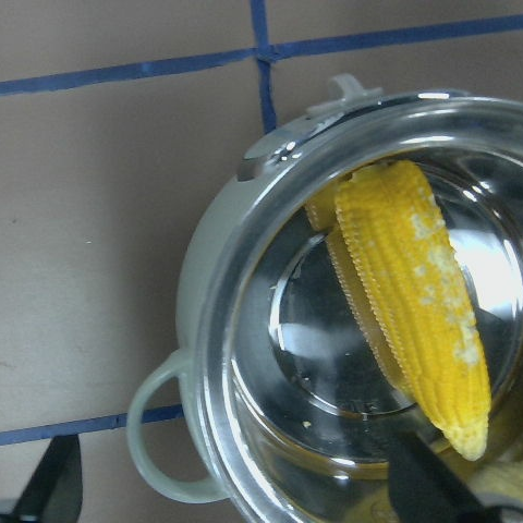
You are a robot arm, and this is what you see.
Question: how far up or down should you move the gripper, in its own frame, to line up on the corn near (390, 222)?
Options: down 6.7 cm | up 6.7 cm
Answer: up 6.7 cm

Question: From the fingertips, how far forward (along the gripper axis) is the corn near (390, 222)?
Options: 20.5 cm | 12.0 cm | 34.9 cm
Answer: 12.0 cm

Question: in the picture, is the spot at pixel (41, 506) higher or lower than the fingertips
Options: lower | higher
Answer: lower

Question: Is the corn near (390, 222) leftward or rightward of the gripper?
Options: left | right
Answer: right

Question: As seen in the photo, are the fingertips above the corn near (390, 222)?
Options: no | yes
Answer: no

